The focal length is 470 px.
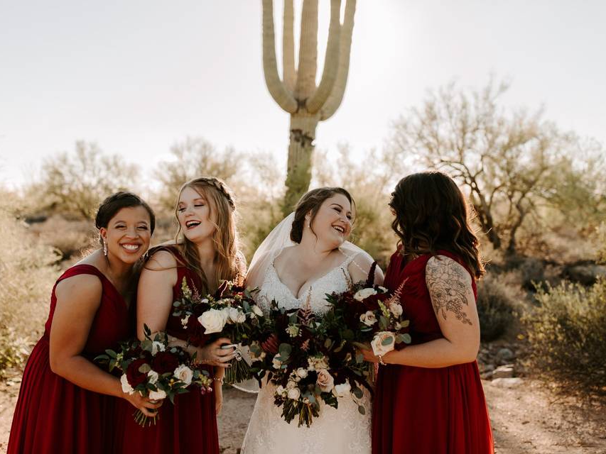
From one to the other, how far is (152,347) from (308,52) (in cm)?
784

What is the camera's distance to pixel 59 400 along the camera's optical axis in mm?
2651

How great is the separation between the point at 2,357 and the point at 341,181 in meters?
12.0

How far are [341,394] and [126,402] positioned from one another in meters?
1.24

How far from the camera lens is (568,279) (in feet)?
46.0

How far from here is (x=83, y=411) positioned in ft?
8.71

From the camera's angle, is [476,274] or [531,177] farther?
[531,177]

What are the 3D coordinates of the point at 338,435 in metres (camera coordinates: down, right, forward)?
(1.34, 0.23, 3.02)

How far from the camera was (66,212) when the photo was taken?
2769cm

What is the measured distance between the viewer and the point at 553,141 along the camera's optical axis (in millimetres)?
17089

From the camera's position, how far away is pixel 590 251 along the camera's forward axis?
1384cm

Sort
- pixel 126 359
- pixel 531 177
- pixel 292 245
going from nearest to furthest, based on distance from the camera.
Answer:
pixel 126 359 < pixel 292 245 < pixel 531 177

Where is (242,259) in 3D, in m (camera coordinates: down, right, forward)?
(0.25, -0.46, 3.57)

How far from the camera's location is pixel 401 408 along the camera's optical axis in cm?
269

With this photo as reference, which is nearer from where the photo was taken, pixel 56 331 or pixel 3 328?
pixel 56 331

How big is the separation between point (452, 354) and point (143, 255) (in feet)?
6.34

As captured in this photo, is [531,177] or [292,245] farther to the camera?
[531,177]

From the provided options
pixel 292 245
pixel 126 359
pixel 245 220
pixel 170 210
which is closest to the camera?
pixel 126 359

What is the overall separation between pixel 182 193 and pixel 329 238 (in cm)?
105

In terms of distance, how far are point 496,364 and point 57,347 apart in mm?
7799

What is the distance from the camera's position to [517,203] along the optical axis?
1734 cm

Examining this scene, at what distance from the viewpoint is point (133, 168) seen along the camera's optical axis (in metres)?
28.0

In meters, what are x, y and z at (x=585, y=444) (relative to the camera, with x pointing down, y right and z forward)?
(2.38, 3.09, 5.17)
